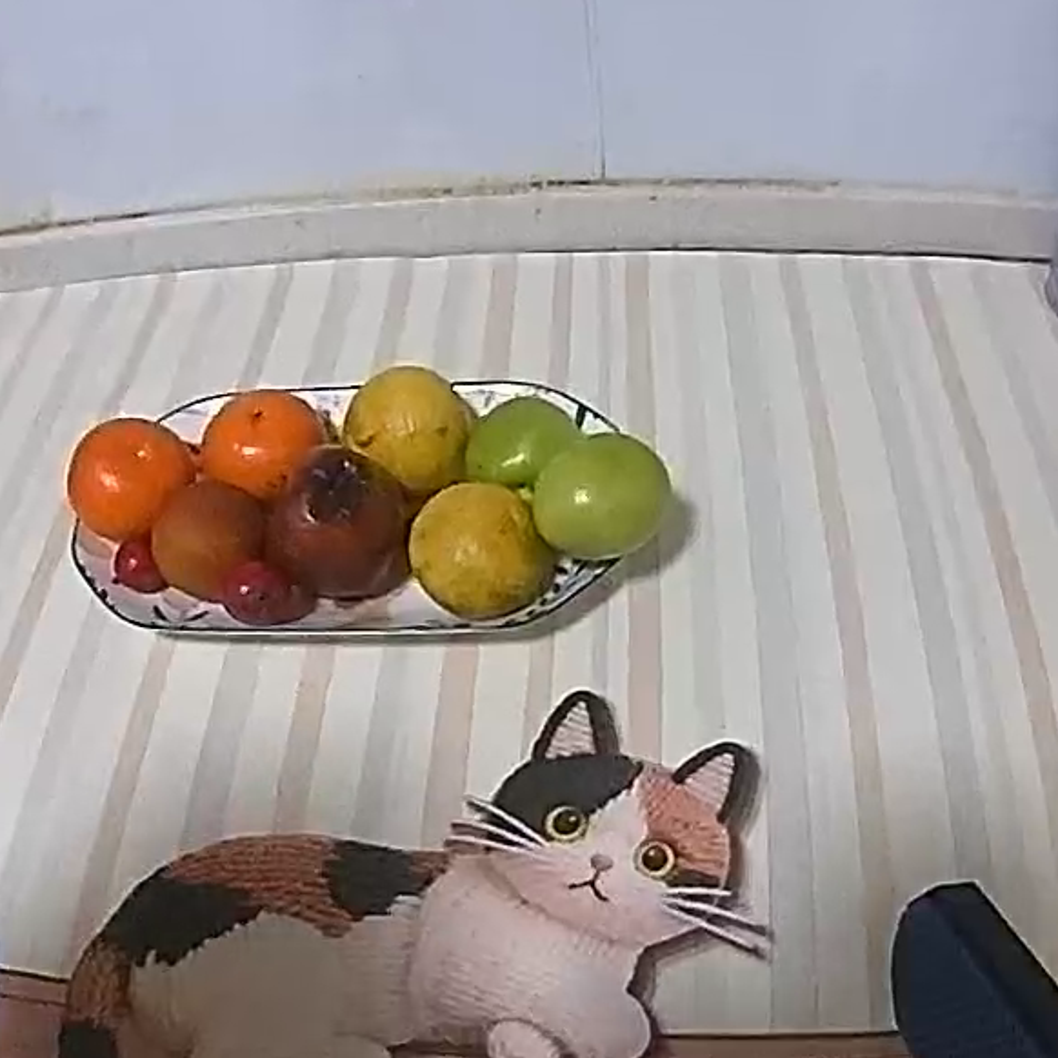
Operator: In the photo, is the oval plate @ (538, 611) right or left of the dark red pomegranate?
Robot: right
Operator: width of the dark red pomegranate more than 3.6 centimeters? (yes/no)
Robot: yes
